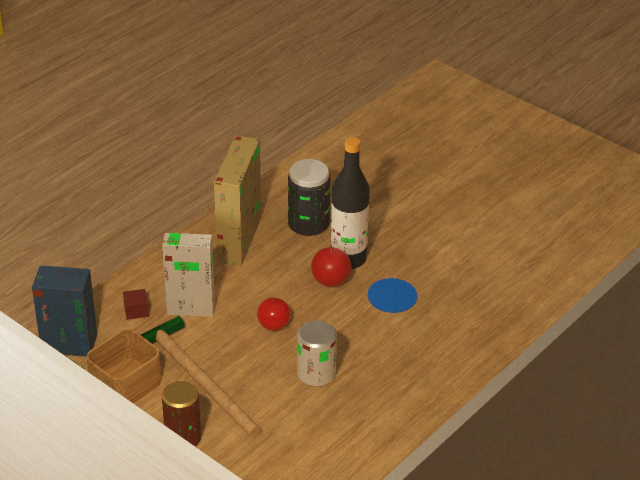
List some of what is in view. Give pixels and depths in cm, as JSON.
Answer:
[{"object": "box", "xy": [237, 200], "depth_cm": 300.6}, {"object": "coaster", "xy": [392, 295], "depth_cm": 305.1}]

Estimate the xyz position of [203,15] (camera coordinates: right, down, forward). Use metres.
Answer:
(-0.399, -0.768, 5.121)

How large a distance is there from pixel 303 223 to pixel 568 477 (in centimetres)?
89.5

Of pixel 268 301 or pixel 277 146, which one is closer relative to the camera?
pixel 268 301

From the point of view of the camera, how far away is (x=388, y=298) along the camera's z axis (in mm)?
3044

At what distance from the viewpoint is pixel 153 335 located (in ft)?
9.589

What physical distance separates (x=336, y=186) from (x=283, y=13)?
7.345 feet

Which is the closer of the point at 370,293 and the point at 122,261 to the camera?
the point at 370,293

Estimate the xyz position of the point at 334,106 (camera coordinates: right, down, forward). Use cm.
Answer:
(4.6, -42.1, 471.8)

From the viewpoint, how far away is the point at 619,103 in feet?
15.595

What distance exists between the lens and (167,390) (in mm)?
2673

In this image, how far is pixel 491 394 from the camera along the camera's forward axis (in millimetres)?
2109

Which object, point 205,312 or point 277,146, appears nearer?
point 205,312

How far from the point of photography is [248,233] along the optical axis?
10.284ft

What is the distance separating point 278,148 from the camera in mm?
4544

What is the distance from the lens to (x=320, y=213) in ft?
10.366

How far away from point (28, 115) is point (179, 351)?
1.975 meters

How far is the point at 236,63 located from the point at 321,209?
1837mm
